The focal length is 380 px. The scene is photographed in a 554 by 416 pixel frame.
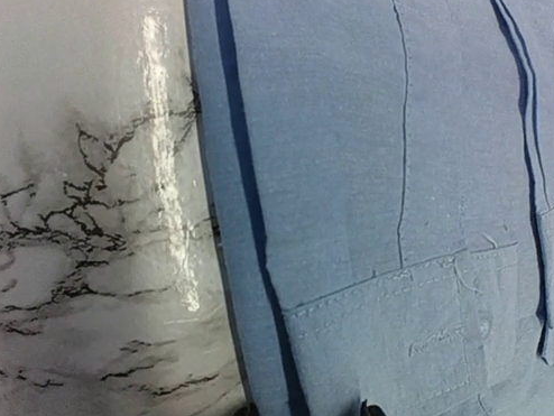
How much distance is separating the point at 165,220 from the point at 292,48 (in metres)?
0.053

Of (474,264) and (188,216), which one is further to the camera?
(474,264)

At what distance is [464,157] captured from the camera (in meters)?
0.116

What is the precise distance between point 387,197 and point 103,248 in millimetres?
75

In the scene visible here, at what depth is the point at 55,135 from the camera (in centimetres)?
7.5

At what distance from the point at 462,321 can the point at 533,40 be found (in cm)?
13.1

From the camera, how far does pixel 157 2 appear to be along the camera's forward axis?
0.273 feet

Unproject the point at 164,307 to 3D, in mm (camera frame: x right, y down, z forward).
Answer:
(-27, 23, 85)

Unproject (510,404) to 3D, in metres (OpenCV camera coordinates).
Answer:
(0.104, 0.088, 0.131)

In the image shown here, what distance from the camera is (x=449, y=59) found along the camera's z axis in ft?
0.374

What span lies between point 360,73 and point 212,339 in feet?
0.267

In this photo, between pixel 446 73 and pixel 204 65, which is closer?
pixel 204 65

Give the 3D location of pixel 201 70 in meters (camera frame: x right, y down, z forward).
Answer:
(-0.019, -0.033, 0.087)

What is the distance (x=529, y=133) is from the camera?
0.432 feet

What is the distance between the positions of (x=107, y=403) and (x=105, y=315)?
0.023 metres

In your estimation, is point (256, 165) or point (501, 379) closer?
point (256, 165)

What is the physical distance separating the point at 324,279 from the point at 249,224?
0.024 meters

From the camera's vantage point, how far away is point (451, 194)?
113 mm

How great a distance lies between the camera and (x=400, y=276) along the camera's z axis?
103 mm

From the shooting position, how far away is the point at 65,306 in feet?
0.248

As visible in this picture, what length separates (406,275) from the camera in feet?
0.342
